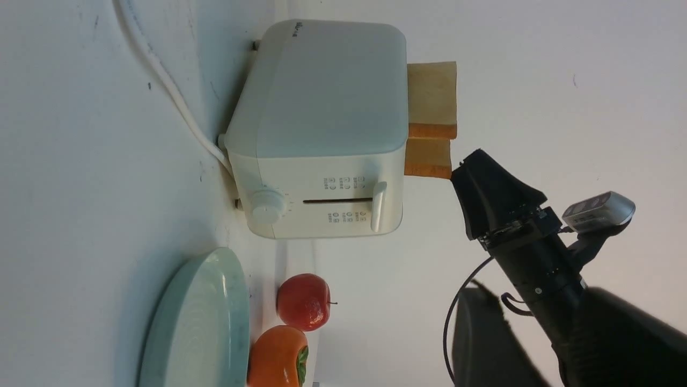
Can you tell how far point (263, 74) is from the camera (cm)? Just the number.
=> 46.4
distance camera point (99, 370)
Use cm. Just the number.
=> 27.5
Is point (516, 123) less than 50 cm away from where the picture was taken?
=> No
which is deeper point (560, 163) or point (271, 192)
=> point (560, 163)
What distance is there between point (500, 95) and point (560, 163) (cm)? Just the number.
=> 15.4
